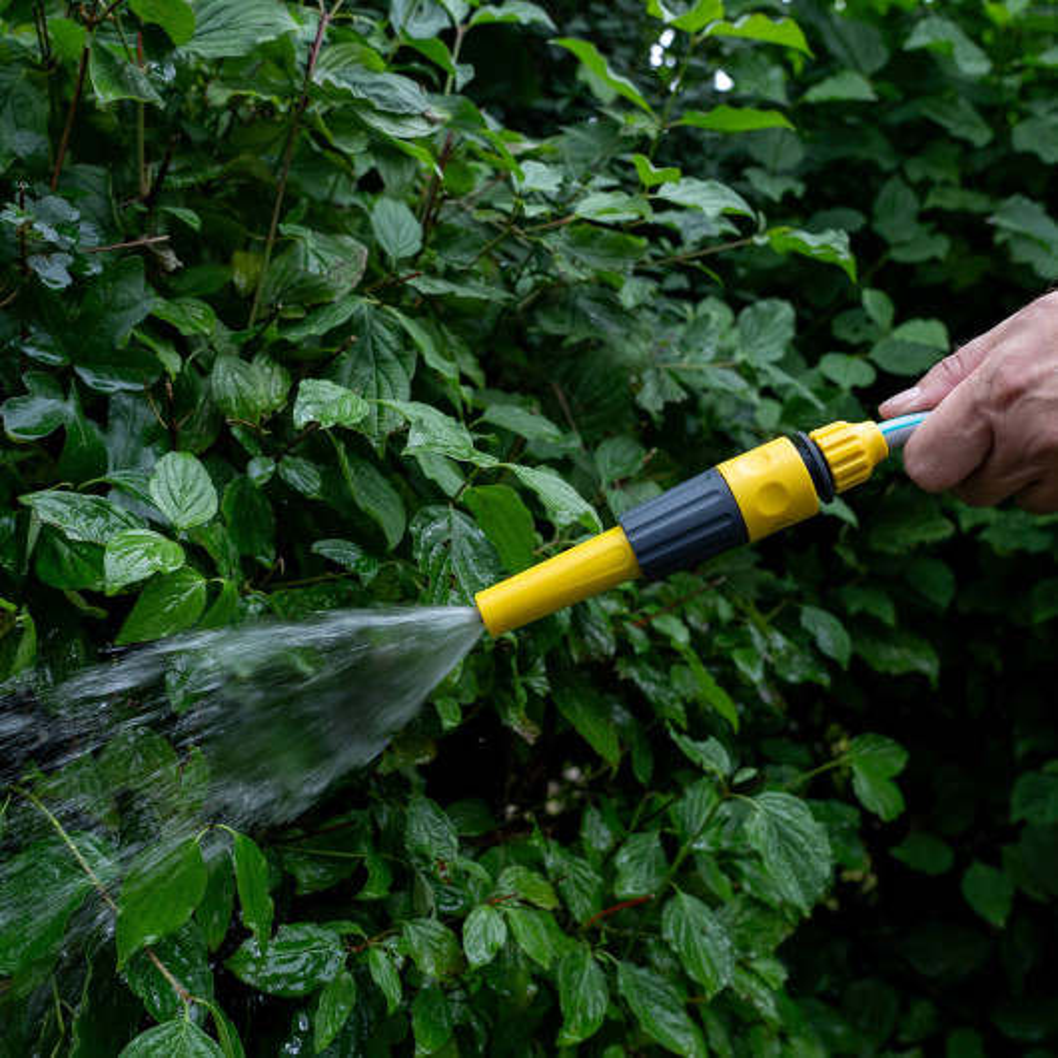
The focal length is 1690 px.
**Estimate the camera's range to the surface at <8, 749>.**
Approximately 68.3 cm.

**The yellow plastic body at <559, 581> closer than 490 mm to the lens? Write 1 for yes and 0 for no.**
0

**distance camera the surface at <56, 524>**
Approximately 64.3 cm.

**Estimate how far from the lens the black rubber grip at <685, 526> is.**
Close to 68.1 cm.

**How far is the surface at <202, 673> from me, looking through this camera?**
Maybe 67.6 cm.

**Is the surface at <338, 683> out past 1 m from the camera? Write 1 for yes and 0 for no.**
0

